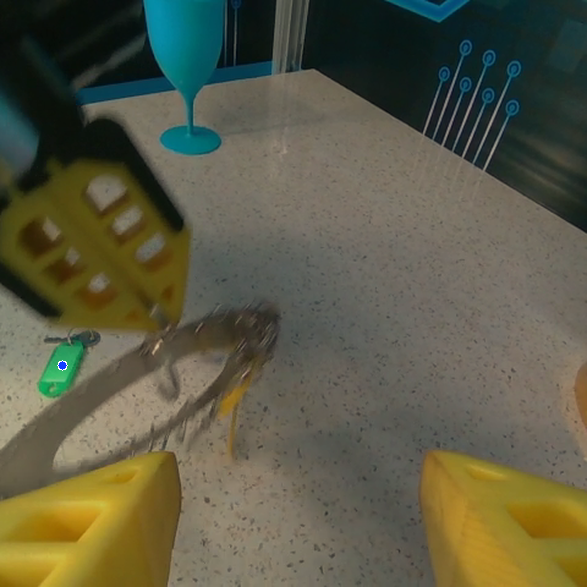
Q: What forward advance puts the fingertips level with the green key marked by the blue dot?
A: 0.216 metres
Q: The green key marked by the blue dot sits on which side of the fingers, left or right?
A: Left
